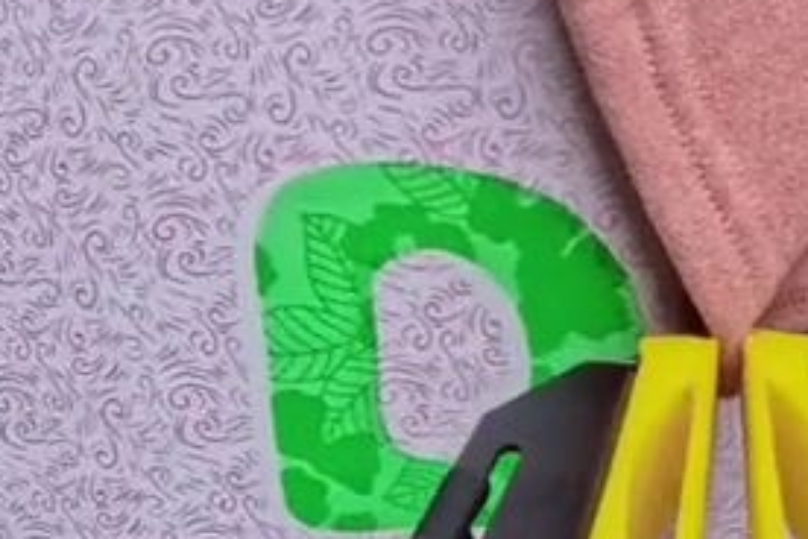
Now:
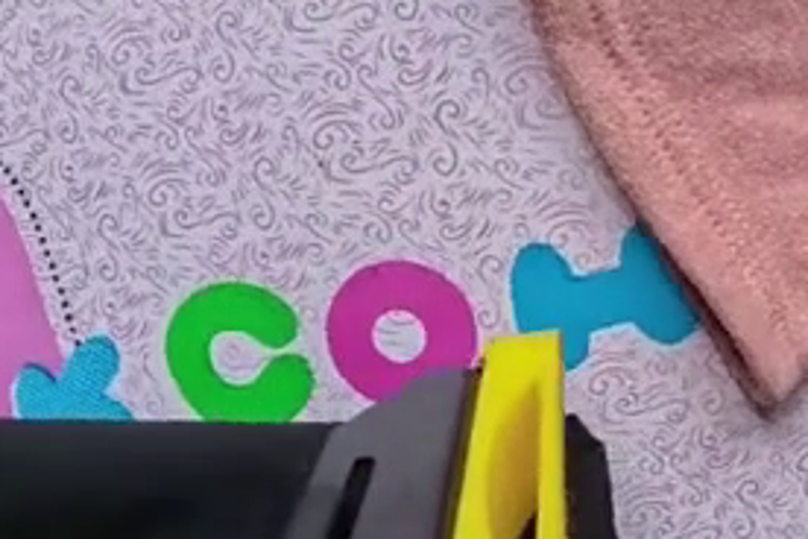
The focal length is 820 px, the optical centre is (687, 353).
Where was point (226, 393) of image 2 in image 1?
out of view
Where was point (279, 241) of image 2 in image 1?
out of view
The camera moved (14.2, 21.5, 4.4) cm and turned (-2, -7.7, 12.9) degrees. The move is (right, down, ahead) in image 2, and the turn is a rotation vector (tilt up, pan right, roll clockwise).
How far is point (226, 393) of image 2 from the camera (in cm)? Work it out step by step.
Match in image 1: out of view, so can't triangulate
Depth ≈ 21.3 cm
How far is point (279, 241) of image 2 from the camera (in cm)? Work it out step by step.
Match in image 1: out of view, so can't triangulate
Depth ≈ 20.6 cm
